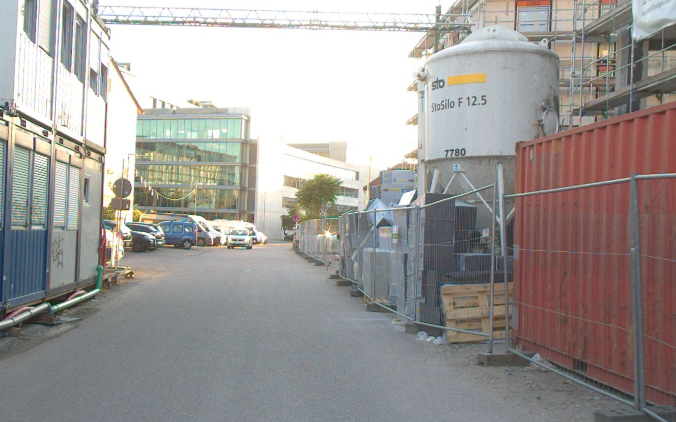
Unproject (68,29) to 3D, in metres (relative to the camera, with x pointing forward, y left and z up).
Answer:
(14.99, 4.96, 3.20)

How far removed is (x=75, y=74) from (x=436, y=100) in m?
7.02

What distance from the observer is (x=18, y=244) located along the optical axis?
480 inches

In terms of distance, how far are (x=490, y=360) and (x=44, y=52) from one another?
338 inches

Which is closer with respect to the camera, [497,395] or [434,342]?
[497,395]

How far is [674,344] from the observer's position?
6219 millimetres

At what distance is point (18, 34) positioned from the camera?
1227 centimetres

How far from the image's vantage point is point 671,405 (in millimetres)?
7285

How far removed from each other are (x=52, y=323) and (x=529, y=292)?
805 centimetres

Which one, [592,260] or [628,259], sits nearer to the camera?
[628,259]

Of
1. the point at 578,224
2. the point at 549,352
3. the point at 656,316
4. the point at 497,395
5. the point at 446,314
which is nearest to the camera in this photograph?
the point at 656,316

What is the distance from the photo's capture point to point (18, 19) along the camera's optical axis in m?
12.3

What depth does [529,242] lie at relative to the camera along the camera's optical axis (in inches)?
412

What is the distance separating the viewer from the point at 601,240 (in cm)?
847

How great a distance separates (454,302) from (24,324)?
635cm

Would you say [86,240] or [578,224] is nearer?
[578,224]

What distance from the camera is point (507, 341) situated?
11.8 m

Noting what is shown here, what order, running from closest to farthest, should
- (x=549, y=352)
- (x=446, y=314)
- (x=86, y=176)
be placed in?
1. (x=549, y=352)
2. (x=446, y=314)
3. (x=86, y=176)

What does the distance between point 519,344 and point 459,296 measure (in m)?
1.06

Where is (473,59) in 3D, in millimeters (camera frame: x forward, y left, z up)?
(14291, -2320, 2475)

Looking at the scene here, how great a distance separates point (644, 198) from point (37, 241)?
966 centimetres

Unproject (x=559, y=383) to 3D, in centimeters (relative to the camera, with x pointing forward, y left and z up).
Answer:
(896, -238, -177)

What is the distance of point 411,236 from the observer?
1408 cm
